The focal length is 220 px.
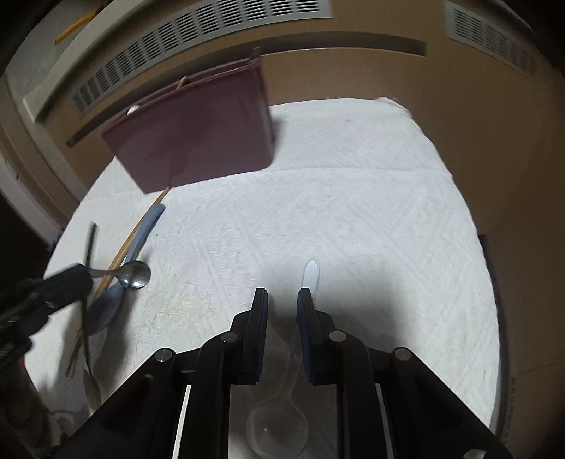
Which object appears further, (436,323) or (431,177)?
(431,177)

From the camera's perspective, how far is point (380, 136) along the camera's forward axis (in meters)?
0.21

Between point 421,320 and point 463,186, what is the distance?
0.50 metres

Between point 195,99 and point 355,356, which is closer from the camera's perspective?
point 355,356

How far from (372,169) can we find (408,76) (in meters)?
0.24

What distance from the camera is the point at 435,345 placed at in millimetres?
93

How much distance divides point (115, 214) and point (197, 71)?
0.27 m

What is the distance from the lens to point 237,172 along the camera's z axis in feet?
0.70

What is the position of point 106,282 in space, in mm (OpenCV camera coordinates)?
(-177, 44, 165)

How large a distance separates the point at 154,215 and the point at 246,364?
7.71 inches

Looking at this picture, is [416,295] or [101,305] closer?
[416,295]

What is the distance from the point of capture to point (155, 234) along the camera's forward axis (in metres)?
0.19

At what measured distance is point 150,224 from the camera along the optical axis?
19.9cm

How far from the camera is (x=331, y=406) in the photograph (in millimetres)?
90

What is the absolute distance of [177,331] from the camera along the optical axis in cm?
13.0

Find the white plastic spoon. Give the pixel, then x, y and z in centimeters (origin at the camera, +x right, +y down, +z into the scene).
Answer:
(311,272), at (2.0, 2.1, 14.0)

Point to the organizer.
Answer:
[198,141]

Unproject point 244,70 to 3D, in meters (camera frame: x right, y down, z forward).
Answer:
(-0.028, -0.131, 0.130)

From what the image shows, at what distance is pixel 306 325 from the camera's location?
0.09m
